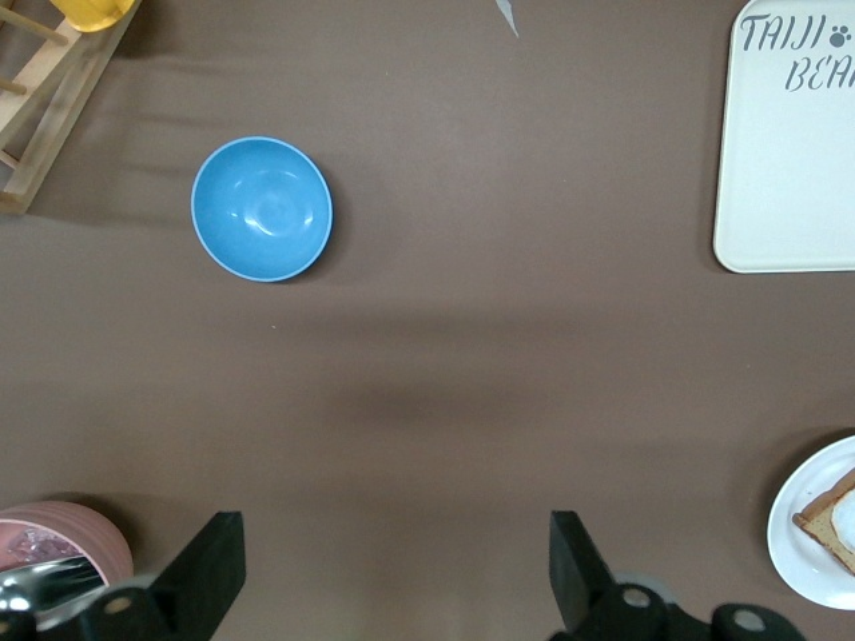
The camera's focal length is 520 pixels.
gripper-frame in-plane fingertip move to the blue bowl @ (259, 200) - 16.7 cm left; 15.8 cm up.
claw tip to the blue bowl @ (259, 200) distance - 44.5 cm.
